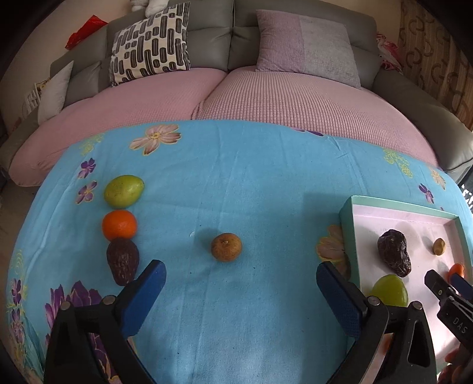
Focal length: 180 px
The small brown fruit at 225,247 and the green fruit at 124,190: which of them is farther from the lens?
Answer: Probably the green fruit.
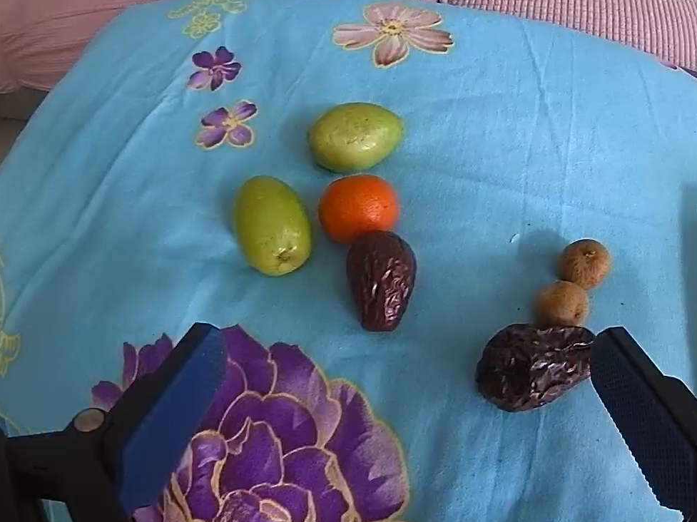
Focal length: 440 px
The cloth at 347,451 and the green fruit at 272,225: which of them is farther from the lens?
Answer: Probably the green fruit.
